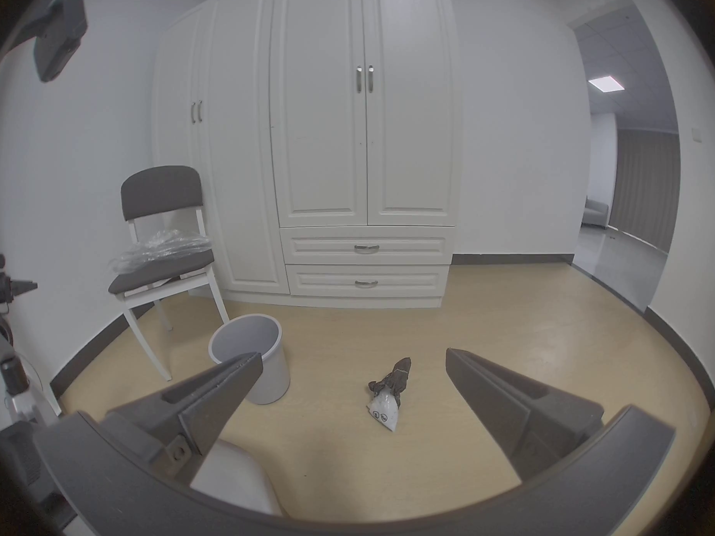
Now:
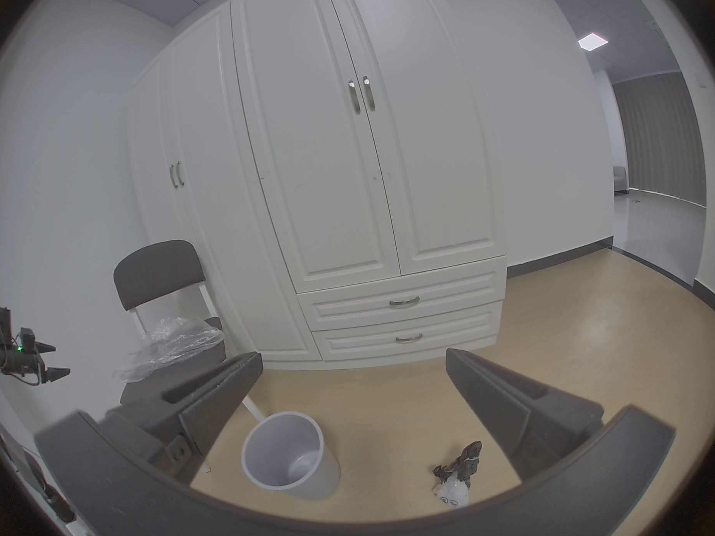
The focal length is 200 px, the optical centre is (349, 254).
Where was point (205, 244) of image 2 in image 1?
[208, 175]
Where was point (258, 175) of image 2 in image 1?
[270, 123]
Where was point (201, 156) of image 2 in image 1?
[224, 100]
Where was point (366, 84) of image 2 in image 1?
[370, 71]
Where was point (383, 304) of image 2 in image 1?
[349, 247]
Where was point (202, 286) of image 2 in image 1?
[198, 210]
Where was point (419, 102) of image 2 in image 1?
[407, 94]
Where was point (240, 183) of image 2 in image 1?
[252, 127]
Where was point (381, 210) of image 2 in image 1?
[360, 169]
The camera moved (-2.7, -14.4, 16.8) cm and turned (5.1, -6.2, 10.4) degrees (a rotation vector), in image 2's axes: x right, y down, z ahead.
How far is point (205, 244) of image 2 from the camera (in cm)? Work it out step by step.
Same point in image 1: (208, 175)
Lens distortion: too large to triangulate
Depth: about 73.7 cm
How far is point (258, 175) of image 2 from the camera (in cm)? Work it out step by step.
Same point in image 1: (270, 123)
Lens distortion: too large to triangulate
Depth: about 62.3 cm
